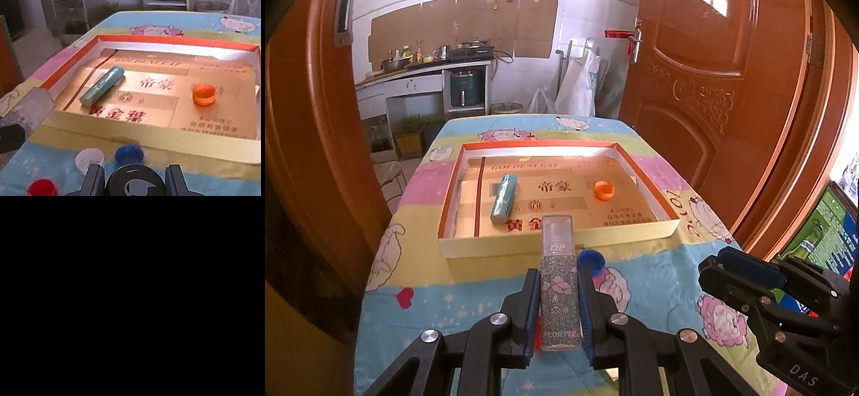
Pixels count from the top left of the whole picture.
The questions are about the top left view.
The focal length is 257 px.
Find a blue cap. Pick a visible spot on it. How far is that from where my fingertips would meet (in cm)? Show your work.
Where the fingertips would meet: pixel (138, 175), depth ~ 12.9 cm
Blue cap: pixel (129, 154), depth ~ 26.0 cm
Ahead = object depth - fingertip depth = 26.0 - 12.9 = 13.1 cm
Right of the fingertips ~ -0.8 cm
Down from the fingertips ~ 1.4 cm
Straight-line distance = sqrt(ahead**2 + right**2 + down**2) = sqrt(13.1**2 + (-0.8)**2 + 1.4**2) = 13.2 cm
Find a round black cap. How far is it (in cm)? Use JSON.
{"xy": [135, 194], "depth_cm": 11.4}
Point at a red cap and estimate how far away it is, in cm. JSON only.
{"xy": [42, 192], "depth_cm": 23.5}
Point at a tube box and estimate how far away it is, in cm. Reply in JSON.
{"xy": [33, 111], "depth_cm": 18.4}
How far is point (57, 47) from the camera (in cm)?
225.3
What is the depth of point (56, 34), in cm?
240.2
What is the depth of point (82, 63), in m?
0.44
